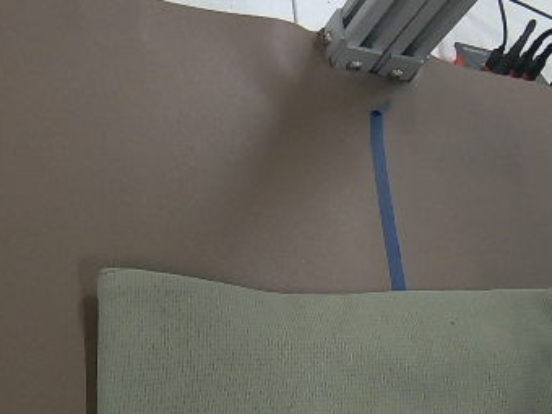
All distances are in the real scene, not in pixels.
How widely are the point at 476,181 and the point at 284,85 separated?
5.89 inches

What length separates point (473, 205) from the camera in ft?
1.701

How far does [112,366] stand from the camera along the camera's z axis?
36.1 centimetres

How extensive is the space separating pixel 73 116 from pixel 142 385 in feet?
0.519

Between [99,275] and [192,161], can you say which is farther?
[192,161]

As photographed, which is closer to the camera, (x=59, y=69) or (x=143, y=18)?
(x=59, y=69)

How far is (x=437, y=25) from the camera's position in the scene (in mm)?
499

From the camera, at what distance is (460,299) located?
1.535 ft

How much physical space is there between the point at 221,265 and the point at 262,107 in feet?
0.383

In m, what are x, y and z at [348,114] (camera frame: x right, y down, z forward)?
(0.048, -0.061, 0.510)

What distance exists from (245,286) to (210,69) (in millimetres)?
147

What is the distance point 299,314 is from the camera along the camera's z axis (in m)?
0.420

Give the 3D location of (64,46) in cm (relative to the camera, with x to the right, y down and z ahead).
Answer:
(-12.3, -9.3, 44.3)

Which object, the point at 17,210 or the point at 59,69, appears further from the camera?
the point at 59,69

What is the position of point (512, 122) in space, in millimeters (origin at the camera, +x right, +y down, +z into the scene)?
(176, -62, 576)

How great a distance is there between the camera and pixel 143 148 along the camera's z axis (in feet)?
1.418

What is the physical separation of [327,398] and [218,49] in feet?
0.759

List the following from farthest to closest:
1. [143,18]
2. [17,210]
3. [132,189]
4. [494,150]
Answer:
[494,150] > [143,18] > [132,189] > [17,210]

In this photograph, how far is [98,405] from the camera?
0.352 m

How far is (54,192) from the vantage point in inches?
15.61

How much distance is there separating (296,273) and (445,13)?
0.635ft

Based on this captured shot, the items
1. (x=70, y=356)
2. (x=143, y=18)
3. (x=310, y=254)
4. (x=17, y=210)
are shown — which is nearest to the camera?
(x=70, y=356)

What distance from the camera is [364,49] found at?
0.510m
